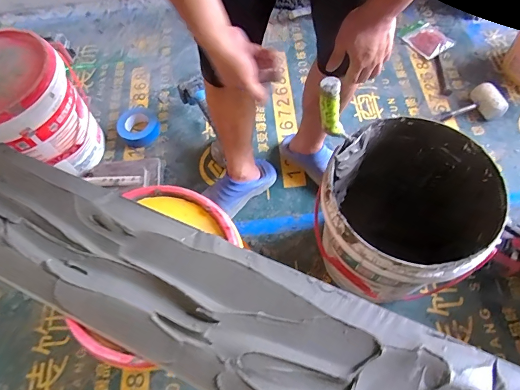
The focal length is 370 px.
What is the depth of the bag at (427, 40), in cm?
129.1
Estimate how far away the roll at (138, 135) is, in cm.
118.3
